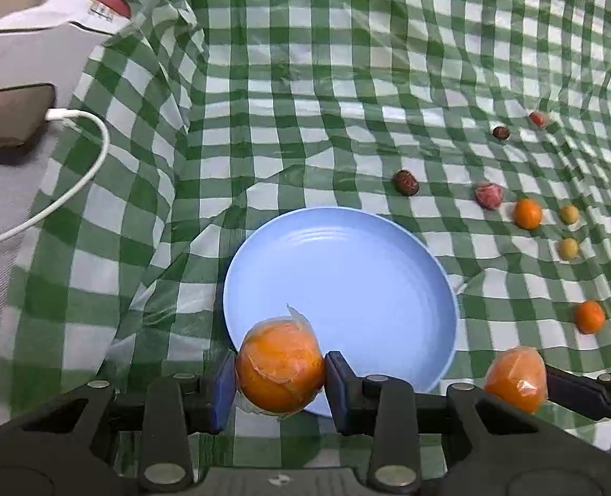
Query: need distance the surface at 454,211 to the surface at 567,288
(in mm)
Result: ~169 mm
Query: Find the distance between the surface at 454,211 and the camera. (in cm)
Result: It's 43.8 cm away.
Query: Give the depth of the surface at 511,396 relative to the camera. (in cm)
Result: Roughly 15.8 cm.
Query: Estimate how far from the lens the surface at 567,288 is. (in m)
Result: Its depth is about 0.387 m.
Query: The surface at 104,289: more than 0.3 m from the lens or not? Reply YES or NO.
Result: NO
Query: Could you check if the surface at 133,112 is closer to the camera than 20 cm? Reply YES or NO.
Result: NO
